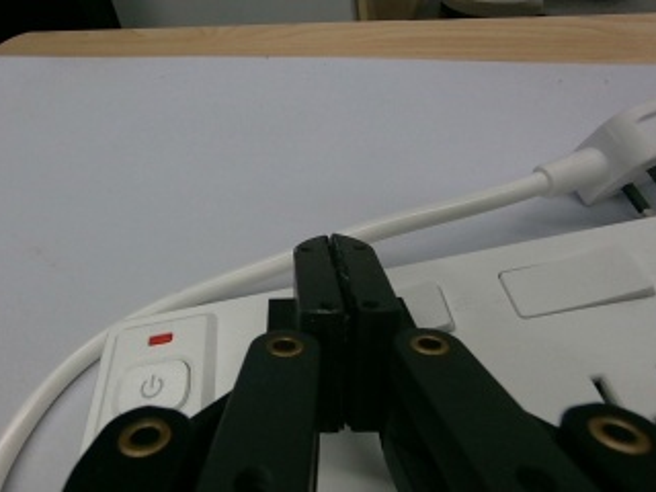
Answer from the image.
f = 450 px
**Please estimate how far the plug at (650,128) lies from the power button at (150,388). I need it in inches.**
5.8 inches

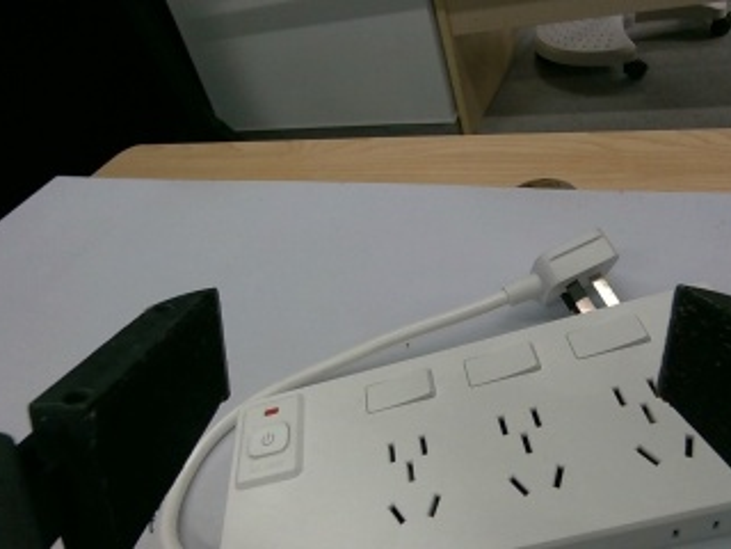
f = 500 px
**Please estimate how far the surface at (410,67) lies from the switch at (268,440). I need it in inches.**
53.8 inches

